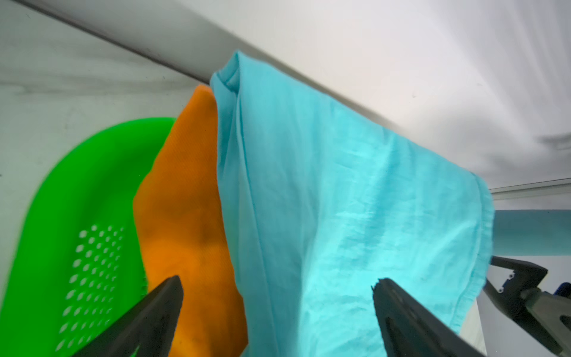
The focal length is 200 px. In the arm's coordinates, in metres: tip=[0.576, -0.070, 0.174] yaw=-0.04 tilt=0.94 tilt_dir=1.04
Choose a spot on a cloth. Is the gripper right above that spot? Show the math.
Cloth: at (348, 208)
Where the gripper would land: (208, 267)
Gap right in the picture ~ 0.060 m
Gap up in the picture ~ 0.042 m
Picture right, in the arm's axes = (cos(yaw), sin(yaw)) = (cos(-0.04), sin(-0.04)) = (0.999, -0.040)
Picture up, in the arm's axes = (-sin(yaw), cos(yaw)) = (0.040, 0.999)
Move = gap right * picture right + gap up * picture up = 0.060 * (0.999, -0.040) + 0.042 * (0.040, 0.999) = (0.062, 0.040) m
New position = tip + move = (0.576, -0.070) + (0.062, 0.040) = (0.638, -0.030) m
Length of the move = sqrt(0.062**2 + 0.040**2) = 0.074 m
Lined up (within 0.02 m)? 0.074 >= 0.02, so no
